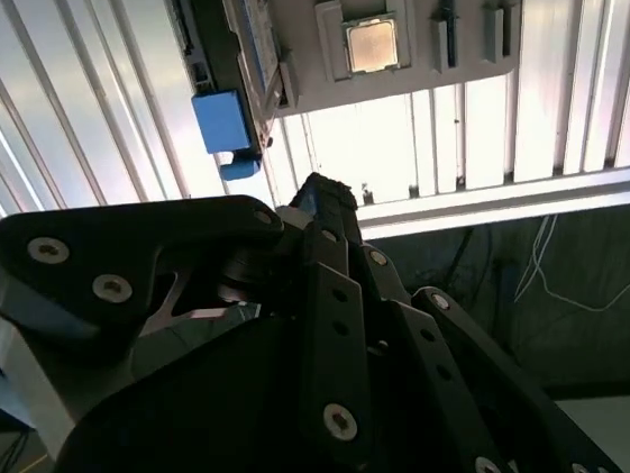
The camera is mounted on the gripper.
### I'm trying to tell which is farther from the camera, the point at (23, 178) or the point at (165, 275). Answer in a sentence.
It's the point at (23, 178).

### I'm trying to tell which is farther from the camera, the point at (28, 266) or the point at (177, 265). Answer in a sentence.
It's the point at (177, 265).

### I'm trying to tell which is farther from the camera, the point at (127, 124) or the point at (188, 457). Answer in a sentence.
It's the point at (127, 124).

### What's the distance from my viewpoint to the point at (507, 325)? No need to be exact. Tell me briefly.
About 1598mm from the camera.

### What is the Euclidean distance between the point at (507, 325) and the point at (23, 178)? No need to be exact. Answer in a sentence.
That's roughly 1576mm.

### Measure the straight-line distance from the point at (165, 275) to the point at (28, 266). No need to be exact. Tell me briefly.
Looks like 31mm.

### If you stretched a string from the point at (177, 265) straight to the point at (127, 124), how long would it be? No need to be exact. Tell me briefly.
Roughly 311mm.

